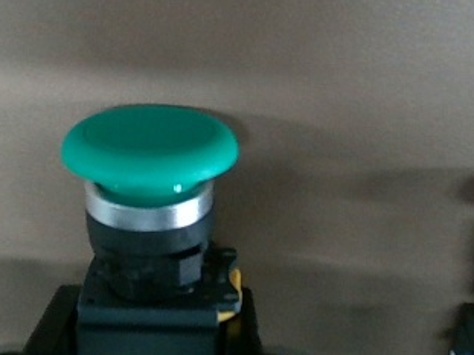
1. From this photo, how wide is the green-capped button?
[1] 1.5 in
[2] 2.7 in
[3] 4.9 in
1
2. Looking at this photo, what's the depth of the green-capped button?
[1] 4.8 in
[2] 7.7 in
1
